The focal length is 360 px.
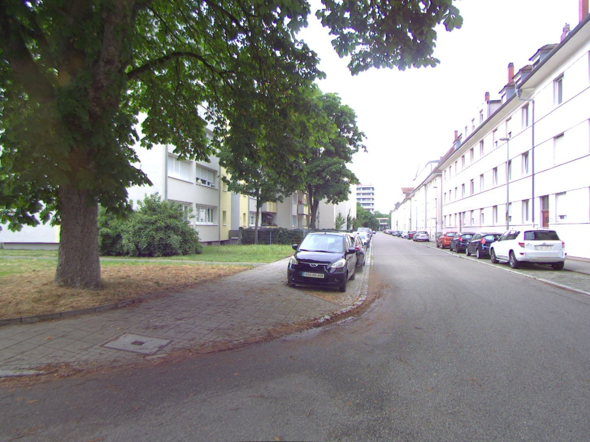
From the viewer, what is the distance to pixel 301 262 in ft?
31.0

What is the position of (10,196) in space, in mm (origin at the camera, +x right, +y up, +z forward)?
(-4917, 415, 6068)

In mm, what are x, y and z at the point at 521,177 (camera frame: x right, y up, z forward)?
(14877, 2741, 24585)

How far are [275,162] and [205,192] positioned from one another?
19.6 metres

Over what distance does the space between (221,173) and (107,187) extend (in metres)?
24.4

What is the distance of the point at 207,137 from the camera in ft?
36.7

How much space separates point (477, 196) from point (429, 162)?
33859 mm

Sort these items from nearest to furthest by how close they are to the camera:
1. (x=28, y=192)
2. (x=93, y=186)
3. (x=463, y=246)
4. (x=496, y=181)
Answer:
(x=93, y=186), (x=28, y=192), (x=463, y=246), (x=496, y=181)

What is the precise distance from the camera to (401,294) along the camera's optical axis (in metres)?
8.87

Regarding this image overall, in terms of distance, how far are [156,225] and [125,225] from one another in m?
1.55

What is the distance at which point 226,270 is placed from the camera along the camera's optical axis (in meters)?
11.3

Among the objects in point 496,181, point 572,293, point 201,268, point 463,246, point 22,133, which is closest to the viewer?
point 22,133

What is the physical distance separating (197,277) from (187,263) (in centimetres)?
309

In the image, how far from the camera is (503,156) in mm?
23624

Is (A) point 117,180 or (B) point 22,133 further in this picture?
(A) point 117,180

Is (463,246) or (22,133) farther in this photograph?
(463,246)

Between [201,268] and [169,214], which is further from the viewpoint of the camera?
[169,214]

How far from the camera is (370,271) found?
13616mm

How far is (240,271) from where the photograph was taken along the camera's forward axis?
11.6m

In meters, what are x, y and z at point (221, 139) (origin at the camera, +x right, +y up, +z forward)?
(-2.30, 2.44, 11.26)

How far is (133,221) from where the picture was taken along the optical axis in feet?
57.6

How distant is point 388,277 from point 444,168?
4212 cm

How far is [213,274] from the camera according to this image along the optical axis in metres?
10.3
